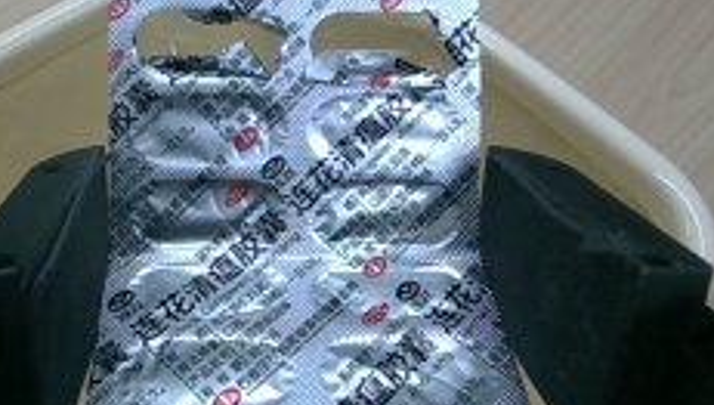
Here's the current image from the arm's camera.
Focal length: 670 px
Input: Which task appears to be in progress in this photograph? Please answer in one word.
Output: Grasping
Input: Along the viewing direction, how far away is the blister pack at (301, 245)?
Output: 3.4 in
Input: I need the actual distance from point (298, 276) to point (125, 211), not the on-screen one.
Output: 0.9 in
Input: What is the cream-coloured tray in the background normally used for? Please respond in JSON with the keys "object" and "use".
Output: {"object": "tray", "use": "holding or carrying items"}
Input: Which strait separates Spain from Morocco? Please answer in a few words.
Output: The Strait of Gibraltar
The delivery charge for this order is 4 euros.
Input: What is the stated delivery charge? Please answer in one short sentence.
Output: The delivery charge is 4 euros.
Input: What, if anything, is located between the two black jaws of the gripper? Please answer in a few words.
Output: A silver foil blister pack
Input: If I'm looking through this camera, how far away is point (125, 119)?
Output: 3.3 in
